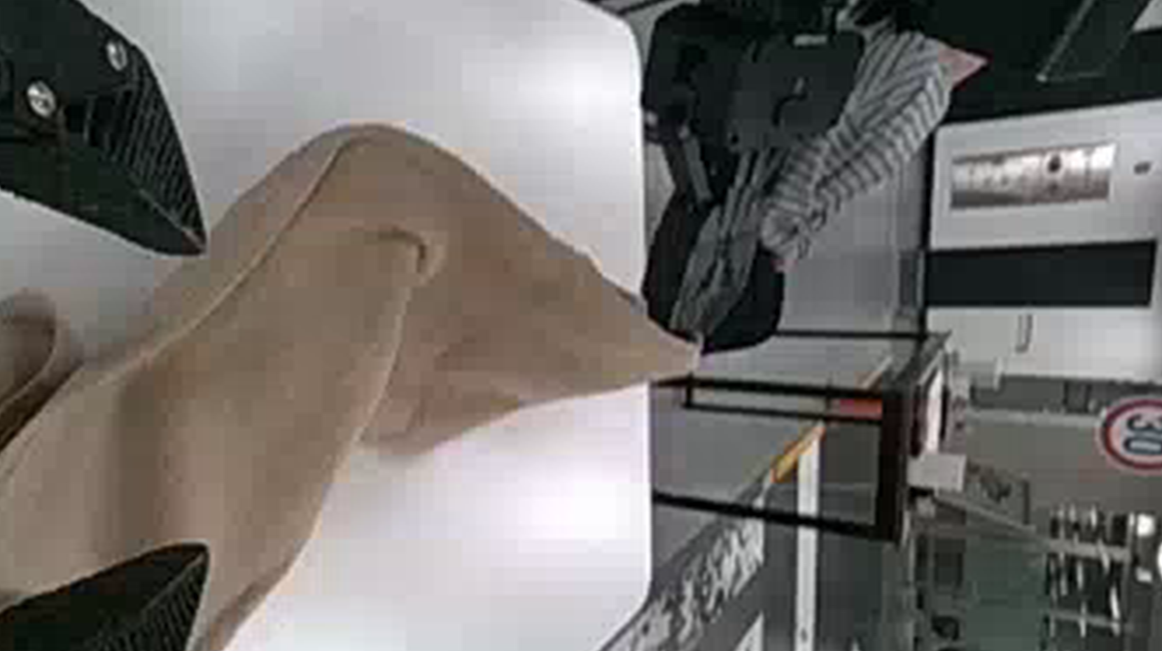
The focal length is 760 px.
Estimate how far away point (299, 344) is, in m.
0.37
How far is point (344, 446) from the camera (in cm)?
38.1
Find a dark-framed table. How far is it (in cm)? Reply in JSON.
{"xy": [894, 460], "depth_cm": 162.5}
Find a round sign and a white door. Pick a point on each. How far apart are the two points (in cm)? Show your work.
Round sign: at (1149, 439), depth ≈ 441.1 cm
White door: at (1023, 365), depth ≈ 803.1 cm
Difference across the image ≈ 192.4 cm
Depth difference = 803.1 - 441.1 = 362.0 cm
Total distance = sqrt(difference across the image^2 + depth difference^2) = sqrt(192.4^2 + 362.0^2) = 410.0 cm
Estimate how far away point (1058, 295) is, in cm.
781.9
